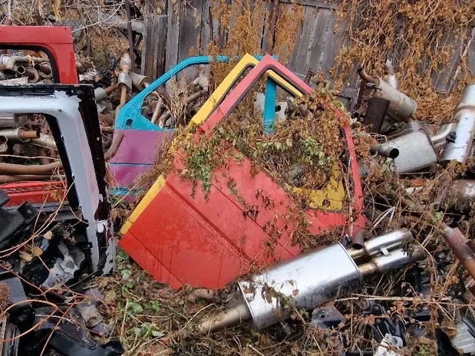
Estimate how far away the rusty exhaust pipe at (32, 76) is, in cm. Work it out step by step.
Edge pixels: (23, 75), (39, 75)
Real size ~ 20.8 cm
Size in the image = 39 - 23 = 16 px
Focal length ~ 370 px
Distance = focal length * real size / size in the image = 370 * 20.8 / 16 = 481.0 cm
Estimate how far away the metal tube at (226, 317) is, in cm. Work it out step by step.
Edge pixels: (196, 326), (248, 308)
Real size ~ 37.1 cm
Size in the image = sqrt((248 - 196)**2 + (326 - 308)**2) = 55 px
Distance = focal length * real size / size in the image = 370 * 37.1 / 55 = 249.6 cm
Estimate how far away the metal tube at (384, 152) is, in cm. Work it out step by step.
Edge pixels: (371, 147), (399, 154)
Real size ~ 28.0 cm
Size in the image = sqrt((399 - 371)**2 + (154 - 147)**2) = 29 px
Distance = focal length * real size / size in the image = 370 * 28.0 / 29 = 357.2 cm
